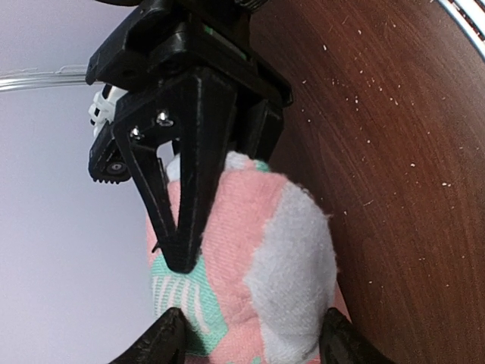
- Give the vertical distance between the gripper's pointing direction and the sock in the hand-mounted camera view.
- You need 1.0 inches up.
